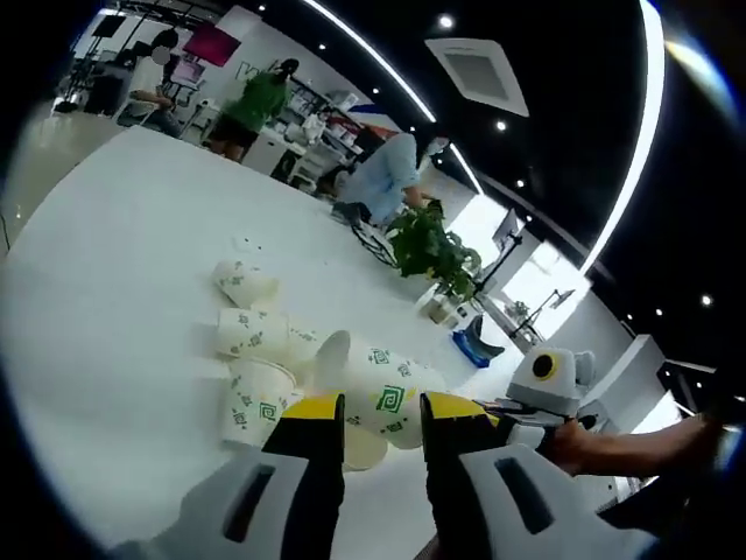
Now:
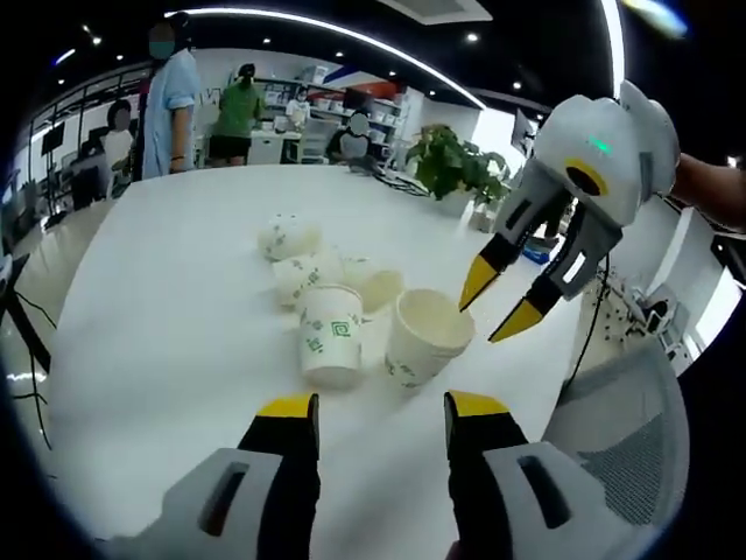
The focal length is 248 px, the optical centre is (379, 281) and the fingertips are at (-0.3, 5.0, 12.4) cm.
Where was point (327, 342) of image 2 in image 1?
[251, 420]
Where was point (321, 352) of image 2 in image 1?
[243, 429]
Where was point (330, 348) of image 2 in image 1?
[253, 427]
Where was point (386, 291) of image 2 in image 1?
[322, 374]
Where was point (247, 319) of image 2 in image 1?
[178, 354]
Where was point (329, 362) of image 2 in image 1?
[248, 440]
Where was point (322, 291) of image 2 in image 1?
[260, 366]
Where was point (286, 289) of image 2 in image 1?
[225, 340]
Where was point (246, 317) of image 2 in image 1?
[178, 352]
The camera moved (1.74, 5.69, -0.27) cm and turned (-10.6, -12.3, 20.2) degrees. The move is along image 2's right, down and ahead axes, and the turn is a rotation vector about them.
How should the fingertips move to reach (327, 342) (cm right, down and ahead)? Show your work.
In image 1: (251, 420)
Lens distortion: too large to triangulate
Depth by eye ≈ 20.6 cm
Right of the camera ≈ -4.5 cm
Down from the camera ≈ 5.2 cm
Offset = (right, down, depth) − fingertips = (-4.5, 5.2, 20.6) − (-0.3, 5.0, 12.4) = (-4.2, 0.2, 8.2) cm
Between the fingers? no
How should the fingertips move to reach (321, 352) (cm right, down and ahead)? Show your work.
In image 1: (243, 429)
Lens distortion: too large to triangulate
Depth by eye ≈ 20.0 cm
Right of the camera ≈ -4.9 cm
Down from the camera ≈ 6.0 cm
Offset = (right, down, depth) − fingertips = (-4.9, 6.0, 20.0) − (-0.3, 5.0, 12.4) = (-4.6, 1.0, 7.6) cm
Between the fingers? no
